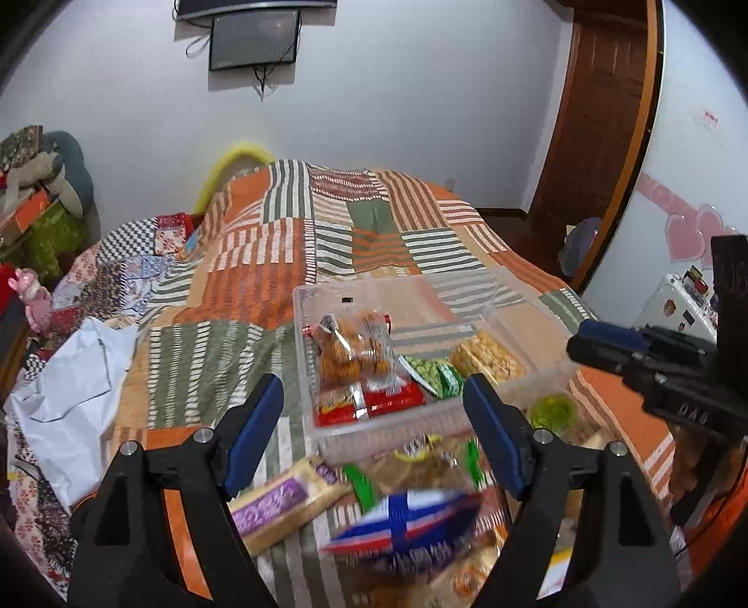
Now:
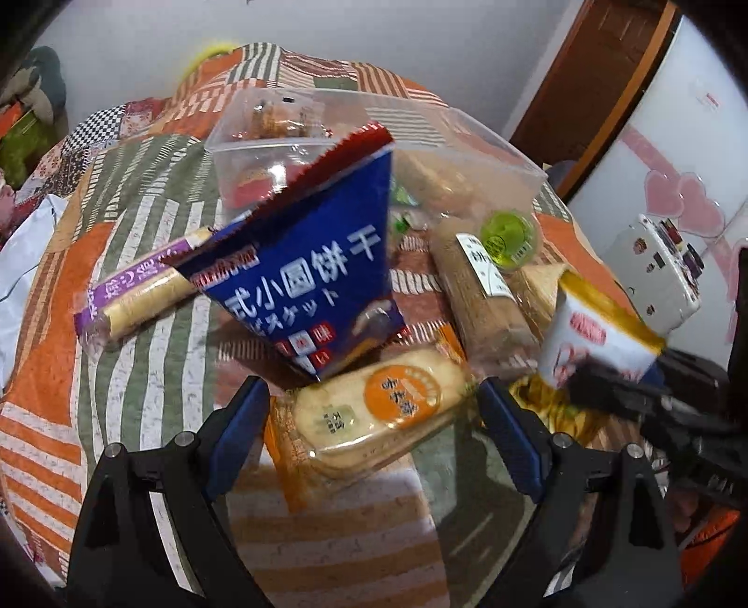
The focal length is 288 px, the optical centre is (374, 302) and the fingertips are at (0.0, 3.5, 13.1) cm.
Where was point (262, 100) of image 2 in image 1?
[326, 316]
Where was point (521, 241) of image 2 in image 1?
[564, 419]
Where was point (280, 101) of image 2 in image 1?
[340, 305]
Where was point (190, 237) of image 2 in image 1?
[296, 472]
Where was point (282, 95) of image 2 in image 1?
[340, 294]
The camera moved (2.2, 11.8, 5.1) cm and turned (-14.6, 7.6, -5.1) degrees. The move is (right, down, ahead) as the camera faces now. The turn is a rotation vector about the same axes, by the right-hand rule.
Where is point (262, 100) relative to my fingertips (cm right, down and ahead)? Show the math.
Match in image 1: (326, 316)
Lens distortion: too large to triangulate
Estimated depth ≈ 19.0 cm
Right of the camera ≈ -9.8 cm
Down from the camera ≈ -17.5 cm
From the fingertips = (right, down, depth) - fingertips = (-9.8, -17.5, 19.0) - (0.0, 3.5, 13.1) = (-9.8, -21.0, 5.9) cm
Between the fingers? no
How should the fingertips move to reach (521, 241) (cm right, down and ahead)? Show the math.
Match in image 1: (564, 419)
Lens distortion: too large to triangulate
Estimated depth ≈ 20.9 cm
Right of the camera ≈ 11.9 cm
Down from the camera ≈ -5.0 cm
From the fingertips = (right, down, depth) - fingertips = (11.9, -5.0, 20.9) - (0.0, 3.5, 13.1) = (11.9, -8.5, 7.8) cm
Between the fingers? no
